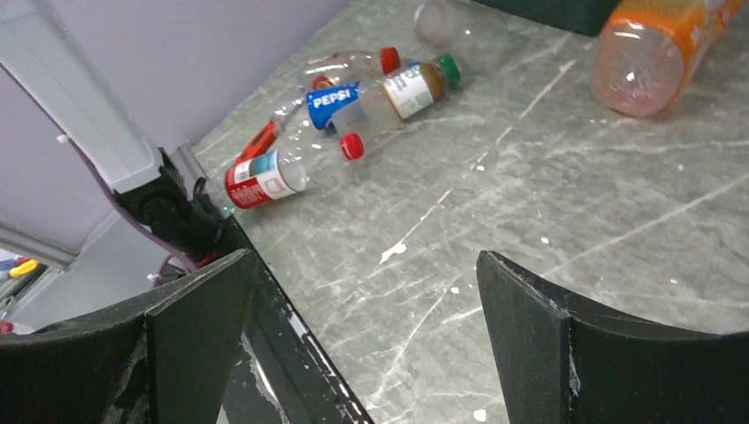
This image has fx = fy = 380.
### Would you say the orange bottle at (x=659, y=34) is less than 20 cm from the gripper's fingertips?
no

